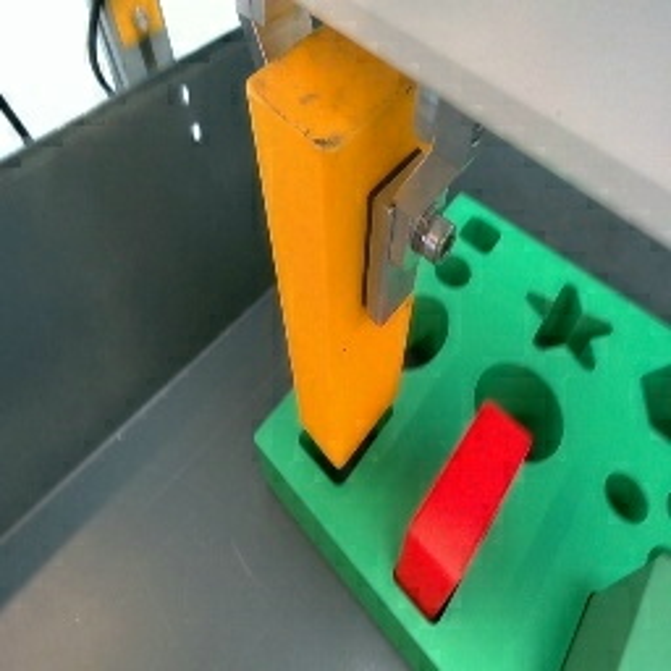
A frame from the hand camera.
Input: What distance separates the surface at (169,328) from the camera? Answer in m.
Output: It's about 0.308 meters away.
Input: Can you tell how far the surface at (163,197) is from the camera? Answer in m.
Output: Depth: 0.279 meters.
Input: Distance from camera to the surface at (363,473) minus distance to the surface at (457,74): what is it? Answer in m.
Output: 0.160 meters farther.
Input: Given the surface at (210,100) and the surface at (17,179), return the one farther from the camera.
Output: Probably the surface at (210,100).
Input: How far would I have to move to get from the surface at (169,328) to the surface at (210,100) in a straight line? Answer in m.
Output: Approximately 0.127 meters.
